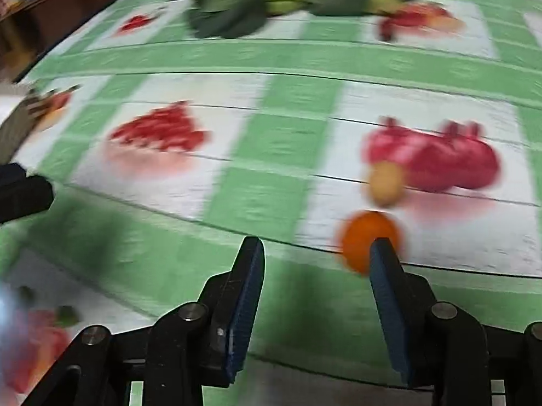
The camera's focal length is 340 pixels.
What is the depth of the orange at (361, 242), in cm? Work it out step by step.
Real size: about 2.9 cm
Edge pixels: (342, 257), (393, 221)
Size in pixels = sqrt((393 - 342)^2 + (257 - 221)^2) = 62 px
Depth = focal length * real size / size in pixels = 340 * 2.9 / 62 = 15.9 cm
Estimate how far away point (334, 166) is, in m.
0.205
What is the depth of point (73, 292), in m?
0.158
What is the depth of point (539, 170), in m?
0.185
